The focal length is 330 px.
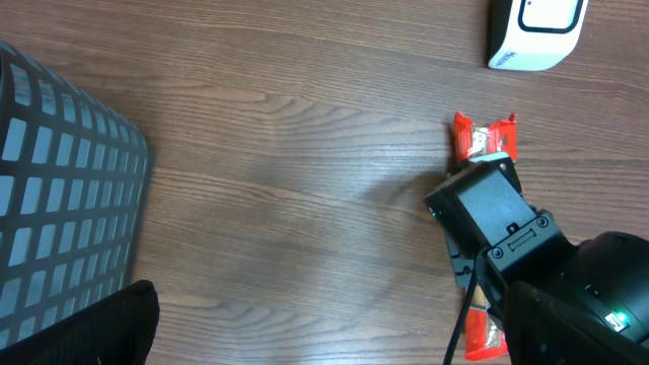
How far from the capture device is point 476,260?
0.780 feet

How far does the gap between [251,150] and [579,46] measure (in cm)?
48.2

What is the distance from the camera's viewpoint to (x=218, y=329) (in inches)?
17.16

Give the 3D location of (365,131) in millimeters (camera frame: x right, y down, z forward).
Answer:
(53, -72, 450)

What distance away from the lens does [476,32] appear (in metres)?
0.458

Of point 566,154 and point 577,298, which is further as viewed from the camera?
point 566,154

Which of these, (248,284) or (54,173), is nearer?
(54,173)

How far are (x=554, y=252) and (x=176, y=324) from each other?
43.7 centimetres

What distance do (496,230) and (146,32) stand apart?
1.623 feet

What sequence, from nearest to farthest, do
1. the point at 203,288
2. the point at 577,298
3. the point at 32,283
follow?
1. the point at 577,298
2. the point at 32,283
3. the point at 203,288

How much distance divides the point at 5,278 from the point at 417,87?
459 mm

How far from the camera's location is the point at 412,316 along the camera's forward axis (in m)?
0.440

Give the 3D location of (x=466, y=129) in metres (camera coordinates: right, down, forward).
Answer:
(0.183, -0.071, 0.428)

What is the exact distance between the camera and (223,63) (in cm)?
45.2

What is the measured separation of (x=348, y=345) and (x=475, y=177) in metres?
0.309

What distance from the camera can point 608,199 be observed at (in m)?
0.450

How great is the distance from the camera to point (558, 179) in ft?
1.478

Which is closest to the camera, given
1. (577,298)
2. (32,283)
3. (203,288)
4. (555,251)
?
(577,298)

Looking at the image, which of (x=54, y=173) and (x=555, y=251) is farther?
(x=54, y=173)

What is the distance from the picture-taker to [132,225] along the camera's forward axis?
1.332 ft

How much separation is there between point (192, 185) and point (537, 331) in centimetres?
43.3

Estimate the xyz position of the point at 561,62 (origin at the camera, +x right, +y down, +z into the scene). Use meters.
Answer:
(0.330, -0.171, 0.458)

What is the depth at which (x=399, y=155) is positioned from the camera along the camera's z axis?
44.9cm
